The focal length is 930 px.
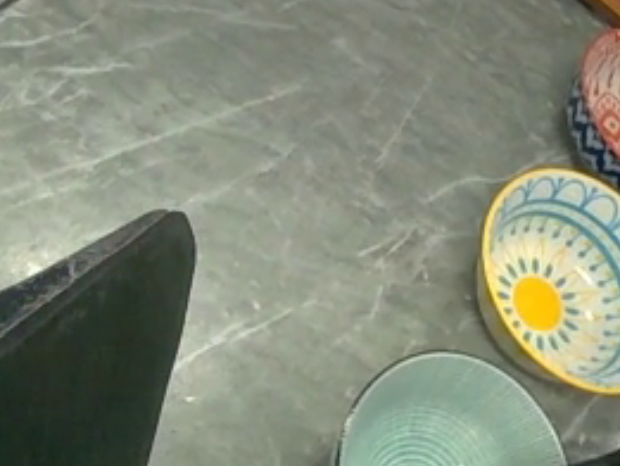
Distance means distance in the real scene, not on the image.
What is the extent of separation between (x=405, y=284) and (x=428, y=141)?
0.305ft

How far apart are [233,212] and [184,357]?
77 mm

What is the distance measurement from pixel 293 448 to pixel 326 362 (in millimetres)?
44

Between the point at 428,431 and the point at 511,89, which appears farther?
the point at 511,89

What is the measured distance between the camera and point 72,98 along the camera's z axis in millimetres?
464

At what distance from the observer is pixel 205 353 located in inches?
17.23

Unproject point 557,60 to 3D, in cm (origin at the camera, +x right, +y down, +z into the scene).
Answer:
(16.6, -11.6, 60.7)

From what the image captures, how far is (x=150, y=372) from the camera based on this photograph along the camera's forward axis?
0.141 metres

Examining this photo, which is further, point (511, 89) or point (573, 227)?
point (511, 89)

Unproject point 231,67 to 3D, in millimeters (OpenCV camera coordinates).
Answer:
(-42, -89, 505)

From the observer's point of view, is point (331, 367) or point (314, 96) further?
point (314, 96)

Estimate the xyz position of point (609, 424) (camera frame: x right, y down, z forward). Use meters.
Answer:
(0.163, 0.105, 0.504)

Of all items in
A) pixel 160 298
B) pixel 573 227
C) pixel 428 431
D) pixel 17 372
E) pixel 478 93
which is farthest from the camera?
pixel 478 93

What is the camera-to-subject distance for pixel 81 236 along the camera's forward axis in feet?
1.440

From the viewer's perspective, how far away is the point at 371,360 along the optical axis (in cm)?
46.7

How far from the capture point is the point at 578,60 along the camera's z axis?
61.6 cm

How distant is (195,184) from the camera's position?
470mm

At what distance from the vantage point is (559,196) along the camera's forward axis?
1.630ft

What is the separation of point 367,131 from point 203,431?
18.9 cm

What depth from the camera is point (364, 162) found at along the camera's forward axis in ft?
1.685

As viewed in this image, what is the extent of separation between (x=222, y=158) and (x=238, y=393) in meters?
0.119

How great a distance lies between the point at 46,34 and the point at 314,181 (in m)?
0.152

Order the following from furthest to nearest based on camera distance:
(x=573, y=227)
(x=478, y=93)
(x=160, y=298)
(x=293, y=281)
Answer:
(x=478, y=93), (x=573, y=227), (x=293, y=281), (x=160, y=298)
